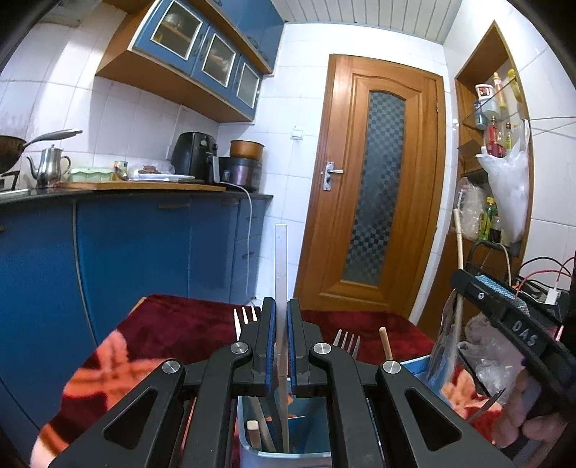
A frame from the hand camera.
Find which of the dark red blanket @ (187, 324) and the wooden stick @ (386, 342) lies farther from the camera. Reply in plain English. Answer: For the dark red blanket @ (187, 324) versus the wooden stick @ (386, 342), the deeper object is the dark red blanket.
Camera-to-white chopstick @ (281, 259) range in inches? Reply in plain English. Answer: The white chopstick @ (281, 259) appears at a camera distance of 4.7 in.
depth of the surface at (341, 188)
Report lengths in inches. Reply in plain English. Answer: The depth of the surface at (341, 188) is 50.0 in.
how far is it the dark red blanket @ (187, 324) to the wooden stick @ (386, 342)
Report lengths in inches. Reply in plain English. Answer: The Euclidean distance from the dark red blanket @ (187, 324) to the wooden stick @ (386, 342) measures 11.4 in.
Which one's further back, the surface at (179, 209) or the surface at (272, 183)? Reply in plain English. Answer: Depth comparison of the surface at (179, 209) and the surface at (272, 183): the farther is the surface at (272, 183).
